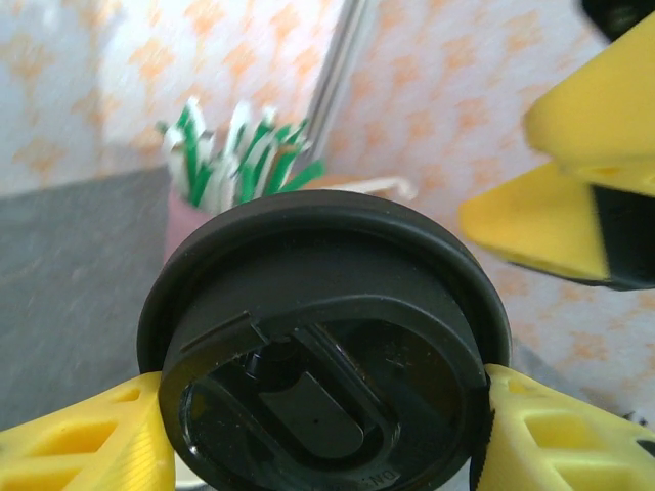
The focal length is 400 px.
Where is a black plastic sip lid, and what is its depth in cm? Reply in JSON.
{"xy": [321, 329], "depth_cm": 7.4}
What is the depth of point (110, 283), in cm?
45.6
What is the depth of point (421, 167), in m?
0.71
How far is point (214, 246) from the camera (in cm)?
8.0
